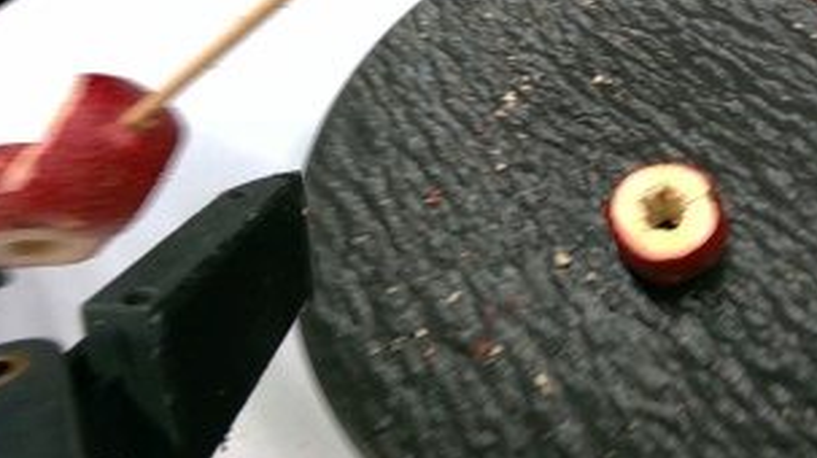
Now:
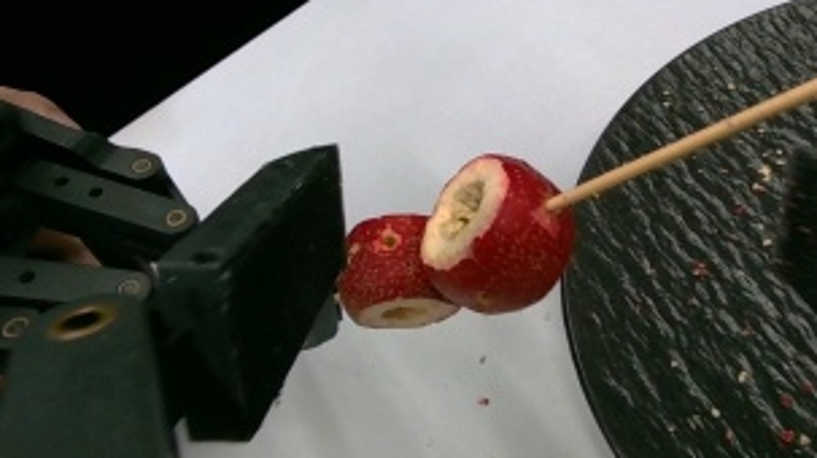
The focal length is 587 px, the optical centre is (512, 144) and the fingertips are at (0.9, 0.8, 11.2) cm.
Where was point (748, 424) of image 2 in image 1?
[448, 340]
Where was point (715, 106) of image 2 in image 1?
[471, 35]
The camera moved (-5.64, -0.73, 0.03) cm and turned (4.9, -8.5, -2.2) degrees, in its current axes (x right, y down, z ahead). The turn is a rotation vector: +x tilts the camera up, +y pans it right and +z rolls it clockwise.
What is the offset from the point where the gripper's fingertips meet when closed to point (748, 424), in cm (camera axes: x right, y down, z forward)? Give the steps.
Same point in image 1: (448, 340)
Lens distortion: small
Without the rotation = (448, 340) rotated by (-4.9, 8.5, 2.2) degrees = (526, 395)
Shift in x = 526 - 748 = -222 px
Pixels from centre = 526 - 512 = 14 px
Depth = (focal length × move right - pixels from centre × move ahead) / shift = (587 × (-5.64) - 14 × 0.03) / (-222) = (-3310.68 - 0.42) / (-222) = -3311.1 / (-222) = 14.9 cm
Right of the camera = (x - centre x) × depth / focal length = (748 - 512) × 14.9 / 587 = 6.0 cm
Down from the camera = (y - centre y) × depth / focal length = (424 - 144) × 14.9 / 587 = 7.1 cm
Offset = (right, down, depth) - fingertips = (6.0, 7.1, 14.9) - (0.9, 0.8, 11.2) = (5.1, 6.3, 3.7) cm
Would the fingertips close on that exact spot? no
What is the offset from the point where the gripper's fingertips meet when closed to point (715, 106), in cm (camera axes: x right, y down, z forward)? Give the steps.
Same point in image 1: (471, 35)
Lens distortion: small
Without the rotation = (471, 35) rotated by (-4.9, 8.5, 2.2) degrees = (561, 86)
Shift in x = 561 - 715 = -154 px
Pixels from centre = 561 - 512 = 49 px
Depth = (focal length × move right - pixels from centre × move ahead) / shift = (587 × (-5.64) - 49 × 0.03) / (-154) = (-3310.68 - 1.47) / (-154) = -3312.15 / (-154) = 21.5 cm
Right of the camera = (x - centre x) × depth / focal length = (715 - 512) × 21.5 / 587 = 7.4 cm
Down from the camera = (y - centre y) × depth / focal length = (106 - 144) × 21.5 / 587 = -1.4 cm
Offset = (right, down, depth) - fingertips = (7.4, -1.4, 21.5) - (0.9, 0.8, 11.2) = (6.5, -2.2, 10.3) cm
Would the fingertips close on that exact spot? no
